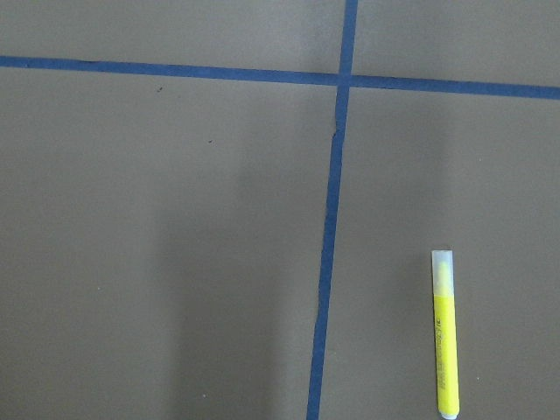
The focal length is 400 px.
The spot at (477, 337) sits 32.6 centimeters from the camera.
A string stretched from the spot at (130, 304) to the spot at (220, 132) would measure 16.9 centimeters.
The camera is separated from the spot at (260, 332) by 34.3 centimeters.
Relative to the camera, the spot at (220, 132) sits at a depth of 35.0 centimeters.
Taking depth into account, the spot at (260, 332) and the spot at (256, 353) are 1.7 centimeters apart.
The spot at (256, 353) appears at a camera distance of 34.3 centimeters.
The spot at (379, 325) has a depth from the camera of 33.4 centimeters.
